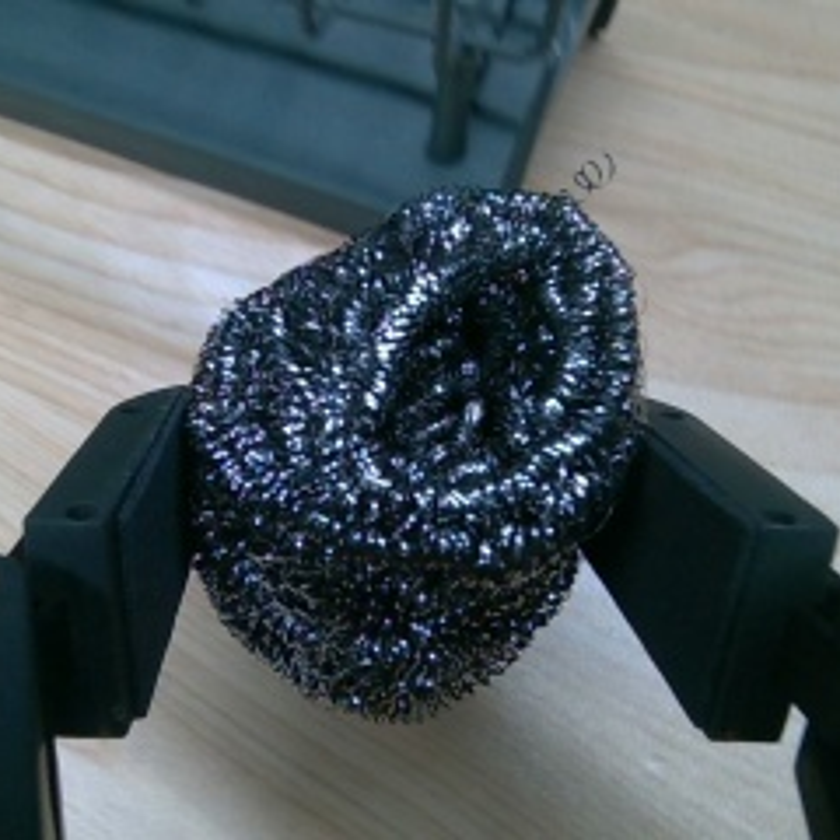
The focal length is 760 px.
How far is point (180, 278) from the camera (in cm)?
17.9
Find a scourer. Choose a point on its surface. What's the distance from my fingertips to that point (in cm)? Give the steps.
Where the fingertips would meet: pixel (391, 464), depth ≈ 11.2 cm
Scourer: pixel (418, 404), depth ≈ 7.7 cm
Forward = object depth − fingertip depth = 7.7 − 11.2 = -3.5 cm
Right of the fingertips ≈ 0.0 cm
Down from the fingertips ≈ -0.8 cm
Distance = √(forward² + right² + down²) = √((-3.5)² + 0.0² + (-0.8)²) = 3.6 cm
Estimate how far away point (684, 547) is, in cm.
7.9
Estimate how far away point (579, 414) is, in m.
0.076
